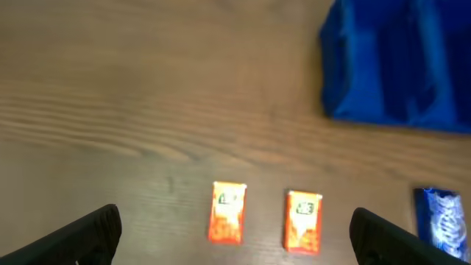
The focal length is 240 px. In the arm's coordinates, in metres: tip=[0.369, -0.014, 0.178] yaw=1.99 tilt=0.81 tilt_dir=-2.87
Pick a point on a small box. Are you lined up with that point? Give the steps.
Small box: pixel (303, 224)
Going straight down, the gripper lands at: (216, 216)
Offset right in the picture ≈ 0.095 m
Offset up in the picture ≈ -0.005 m
Picture right, in the arm's axes = (cos(yaw), sin(yaw)) = (cos(1.99), sin(1.99)) = (-0.407, 0.913)
Picture up, in the arm's axes = (-sin(yaw), cos(yaw)) = (-0.913, -0.407)
Move = offset right * picture right + offset up * picture up = 0.095 * (-0.407, 0.913) + (-0.005) * (-0.913, -0.407) = (-0.034, 0.089) m
Goal = tip + move = (0.369, -0.014) + (-0.034, 0.089) = (0.335, 0.075) m
Length of the move = sqrt((-0.034)^2 + 0.089^2) = 0.095 m
Lined up (within 0.02 m)? 0.095 >= 0.02, so no
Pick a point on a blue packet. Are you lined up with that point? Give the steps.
Blue packet: pixel (438, 208)
Going straight down, the gripper lands at: (216, 216)
Offset right in the picture ≈ 0.242 m
Offset up in the picture ≈ 0.016 m
Picture right, in the arm's axes = (cos(yaw), sin(yaw)) = (cos(1.99), sin(1.99)) = (-0.407, 0.913)
Picture up, in the arm's axes = (-sin(yaw), cos(yaw)) = (-0.913, -0.407)
Move = offset right * picture right + offset up * picture up = 0.242 * (-0.407, 0.913) + 0.016 * (-0.913, -0.407) = (-0.113, 0.214) m
Goal = tip + move = (0.369, -0.014) + (-0.113, 0.214) = (0.256, 0.200) m
Length of the move = sqrt((-0.113)^2 + 0.214^2) = 0.242 m
Lined up (within 0.02 m)? 0.242 >= 0.02, so no
